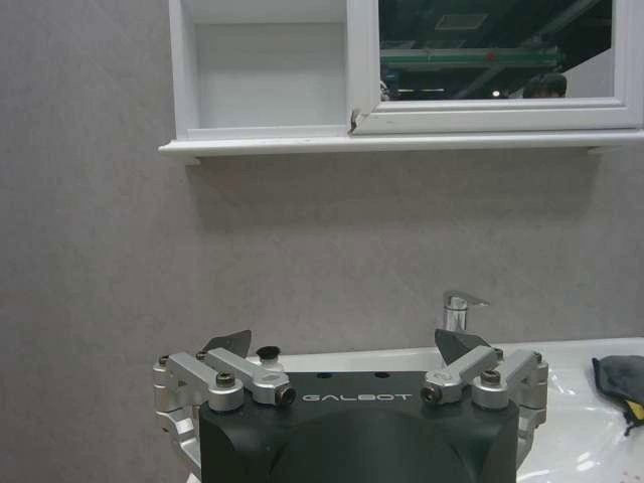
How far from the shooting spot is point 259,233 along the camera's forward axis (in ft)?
2.31

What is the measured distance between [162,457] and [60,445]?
7.18 inches

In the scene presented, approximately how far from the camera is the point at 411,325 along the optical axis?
73.2 cm

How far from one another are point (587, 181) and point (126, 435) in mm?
964

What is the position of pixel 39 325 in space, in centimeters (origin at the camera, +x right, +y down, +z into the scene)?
(-50.1, 13.9, 69.1)

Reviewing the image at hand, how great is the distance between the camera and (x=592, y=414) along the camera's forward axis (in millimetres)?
644

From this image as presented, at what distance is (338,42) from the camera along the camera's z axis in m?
0.69

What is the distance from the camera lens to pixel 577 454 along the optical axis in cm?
61.8

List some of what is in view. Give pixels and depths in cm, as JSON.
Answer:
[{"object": "tap", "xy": [460, 309], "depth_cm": 65.3}]

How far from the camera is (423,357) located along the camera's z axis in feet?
2.34

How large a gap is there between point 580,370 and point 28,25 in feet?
3.68

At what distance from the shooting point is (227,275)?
0.70 m

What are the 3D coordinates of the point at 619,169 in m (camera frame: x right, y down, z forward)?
(0.545, -0.143, 0.726)

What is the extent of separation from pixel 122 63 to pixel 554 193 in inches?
31.53

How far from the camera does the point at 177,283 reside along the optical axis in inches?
27.55
